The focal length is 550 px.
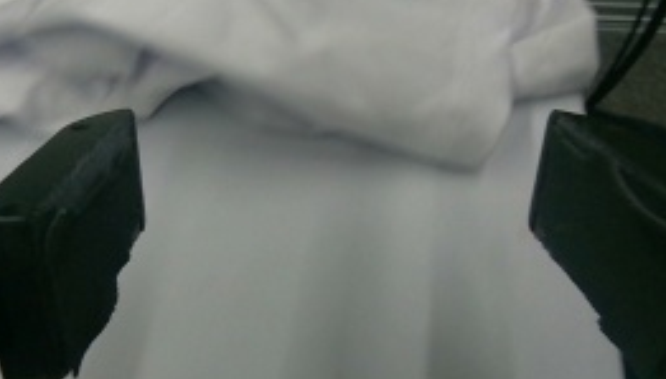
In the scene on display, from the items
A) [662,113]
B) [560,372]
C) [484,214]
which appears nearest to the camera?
[560,372]

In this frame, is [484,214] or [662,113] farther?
[662,113]

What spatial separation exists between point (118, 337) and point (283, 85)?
0.286 feet

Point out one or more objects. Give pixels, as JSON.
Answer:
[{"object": "rumpled cloth", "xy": [245, 13]}]

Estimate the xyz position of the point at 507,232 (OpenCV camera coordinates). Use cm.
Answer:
(4.4, 1.1, 14.4)

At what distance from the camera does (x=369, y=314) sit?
13.5cm

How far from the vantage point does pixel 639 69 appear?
1.035m

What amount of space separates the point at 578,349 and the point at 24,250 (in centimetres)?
11.4

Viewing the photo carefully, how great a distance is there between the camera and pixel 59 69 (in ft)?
0.633

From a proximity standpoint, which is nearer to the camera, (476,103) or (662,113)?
(476,103)

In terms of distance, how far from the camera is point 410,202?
15.2 centimetres

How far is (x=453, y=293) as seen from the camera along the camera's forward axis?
0.136m

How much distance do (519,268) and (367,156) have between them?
0.052 metres

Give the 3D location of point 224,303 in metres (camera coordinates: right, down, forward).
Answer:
(-0.028, 0.029, 0.140)

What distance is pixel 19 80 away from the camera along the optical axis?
191mm

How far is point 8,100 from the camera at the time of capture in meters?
0.185

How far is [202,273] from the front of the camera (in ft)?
0.477

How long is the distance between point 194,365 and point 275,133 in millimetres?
75
